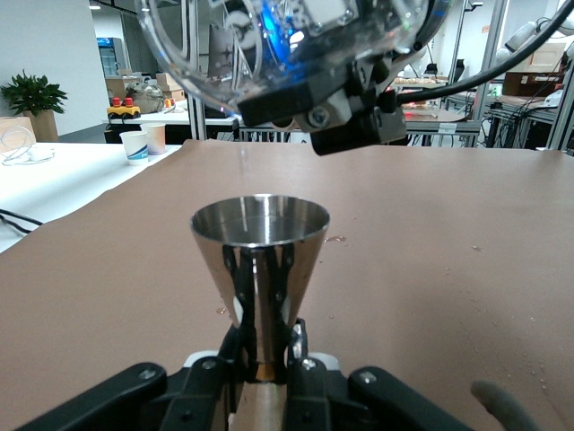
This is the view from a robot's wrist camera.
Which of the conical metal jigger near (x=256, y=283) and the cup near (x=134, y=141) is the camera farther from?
The cup.

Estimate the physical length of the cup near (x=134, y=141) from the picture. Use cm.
8.9 cm.

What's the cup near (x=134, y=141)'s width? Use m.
0.057 m.

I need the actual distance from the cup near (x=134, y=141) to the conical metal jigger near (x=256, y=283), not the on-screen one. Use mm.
963 mm.

